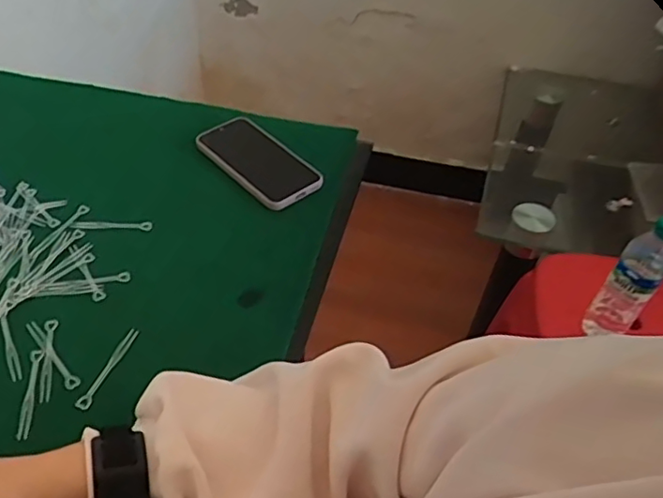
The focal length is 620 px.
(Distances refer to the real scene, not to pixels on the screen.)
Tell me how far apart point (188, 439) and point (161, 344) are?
0.167 meters

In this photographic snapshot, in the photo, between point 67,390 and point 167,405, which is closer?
point 167,405

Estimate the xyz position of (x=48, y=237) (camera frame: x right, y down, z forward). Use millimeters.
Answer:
(-294, -12, 623)

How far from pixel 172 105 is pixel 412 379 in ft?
1.750

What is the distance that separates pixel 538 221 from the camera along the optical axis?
3.838 ft

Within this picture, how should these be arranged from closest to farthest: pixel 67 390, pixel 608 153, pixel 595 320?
pixel 67 390
pixel 595 320
pixel 608 153

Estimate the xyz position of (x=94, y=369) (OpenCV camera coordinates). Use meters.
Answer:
(-0.205, 0.104, 0.520)

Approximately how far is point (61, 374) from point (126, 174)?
0.763 feet

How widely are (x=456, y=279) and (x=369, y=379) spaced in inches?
46.68

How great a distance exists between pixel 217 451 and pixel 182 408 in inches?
1.55

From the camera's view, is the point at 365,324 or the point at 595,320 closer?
the point at 595,320

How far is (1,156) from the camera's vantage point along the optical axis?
0.692 metres

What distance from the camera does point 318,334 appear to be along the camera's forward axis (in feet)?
4.807

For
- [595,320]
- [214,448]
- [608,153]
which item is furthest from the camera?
[608,153]

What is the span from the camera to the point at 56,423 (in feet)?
1.593

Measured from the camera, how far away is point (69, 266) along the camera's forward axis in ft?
1.958

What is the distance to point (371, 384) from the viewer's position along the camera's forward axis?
42.7 cm

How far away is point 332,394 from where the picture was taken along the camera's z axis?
1.430ft

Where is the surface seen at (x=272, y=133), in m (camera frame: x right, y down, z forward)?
(-0.072, -0.138, 0.746)

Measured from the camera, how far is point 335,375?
44.3cm

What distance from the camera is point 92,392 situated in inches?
19.96

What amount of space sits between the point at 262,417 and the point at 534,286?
75.3 cm

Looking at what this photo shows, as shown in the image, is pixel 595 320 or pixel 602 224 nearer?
pixel 595 320
